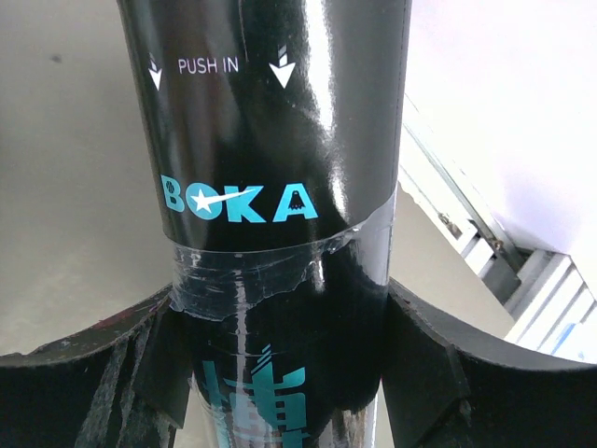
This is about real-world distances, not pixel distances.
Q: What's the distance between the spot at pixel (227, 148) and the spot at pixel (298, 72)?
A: 0.021 m
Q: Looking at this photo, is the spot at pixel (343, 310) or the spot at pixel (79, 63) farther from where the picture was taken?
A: the spot at pixel (79, 63)
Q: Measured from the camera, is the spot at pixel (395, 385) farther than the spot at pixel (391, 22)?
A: yes
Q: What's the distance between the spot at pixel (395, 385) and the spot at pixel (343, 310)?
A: 0.035 m
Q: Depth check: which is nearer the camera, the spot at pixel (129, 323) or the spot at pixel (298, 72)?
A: the spot at pixel (298, 72)
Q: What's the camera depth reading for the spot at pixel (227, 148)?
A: 0.075 m
